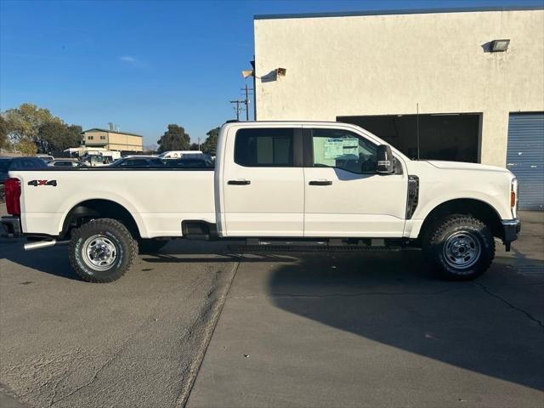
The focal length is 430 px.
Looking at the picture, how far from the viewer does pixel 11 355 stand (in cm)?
401

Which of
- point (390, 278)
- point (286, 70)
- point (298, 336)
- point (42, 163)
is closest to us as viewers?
point (298, 336)

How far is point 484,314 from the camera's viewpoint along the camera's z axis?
4.77 m

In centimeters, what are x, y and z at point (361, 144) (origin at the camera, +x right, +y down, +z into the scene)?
(123, -81, 589)

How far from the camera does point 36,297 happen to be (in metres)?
5.69

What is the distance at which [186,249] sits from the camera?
8.29m

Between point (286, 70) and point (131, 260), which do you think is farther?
point (286, 70)

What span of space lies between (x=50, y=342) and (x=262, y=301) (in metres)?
2.33

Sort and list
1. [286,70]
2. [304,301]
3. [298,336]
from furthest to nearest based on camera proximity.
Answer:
[286,70], [304,301], [298,336]

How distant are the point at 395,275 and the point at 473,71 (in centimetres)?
861

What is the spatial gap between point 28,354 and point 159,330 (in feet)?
3.94

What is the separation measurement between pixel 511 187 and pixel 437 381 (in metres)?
3.51

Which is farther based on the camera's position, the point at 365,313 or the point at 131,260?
the point at 131,260

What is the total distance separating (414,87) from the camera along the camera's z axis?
12453mm

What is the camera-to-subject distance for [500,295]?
5414 mm

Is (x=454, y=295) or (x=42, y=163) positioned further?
(x=42, y=163)

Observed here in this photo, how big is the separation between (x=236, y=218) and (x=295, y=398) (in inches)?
123

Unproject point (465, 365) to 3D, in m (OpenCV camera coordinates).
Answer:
(1.64, 1.37, 3.64)

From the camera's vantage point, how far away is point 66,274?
6.72 metres

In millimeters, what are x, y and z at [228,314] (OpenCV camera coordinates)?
(-496, 1256, 4867)

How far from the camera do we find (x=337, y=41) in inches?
490

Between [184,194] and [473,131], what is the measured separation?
47.5 feet

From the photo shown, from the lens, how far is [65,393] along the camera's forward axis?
3332 millimetres
